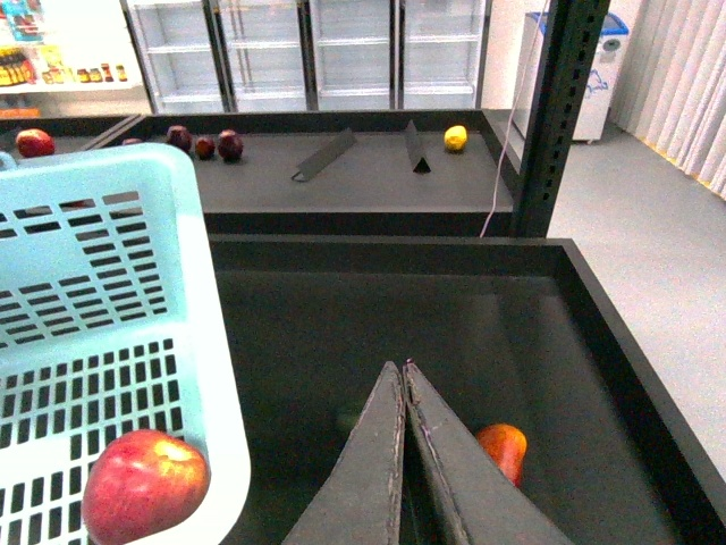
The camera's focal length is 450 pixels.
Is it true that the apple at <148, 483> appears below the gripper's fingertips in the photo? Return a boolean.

true

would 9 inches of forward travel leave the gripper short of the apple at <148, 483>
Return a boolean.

false

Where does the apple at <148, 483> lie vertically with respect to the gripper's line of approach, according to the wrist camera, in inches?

down by 7.9 inches

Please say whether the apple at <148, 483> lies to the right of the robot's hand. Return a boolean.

false

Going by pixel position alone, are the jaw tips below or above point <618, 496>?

above

